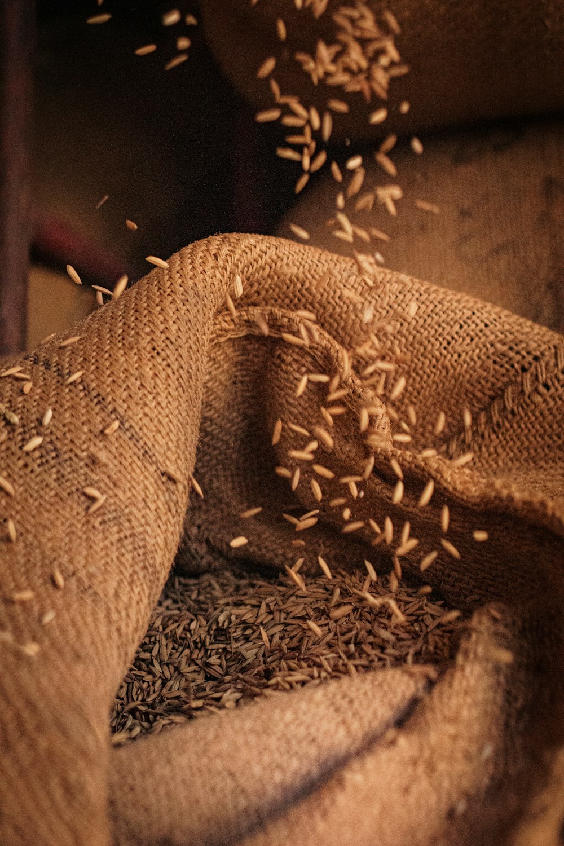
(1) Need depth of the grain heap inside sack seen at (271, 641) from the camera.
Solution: 48.5 cm
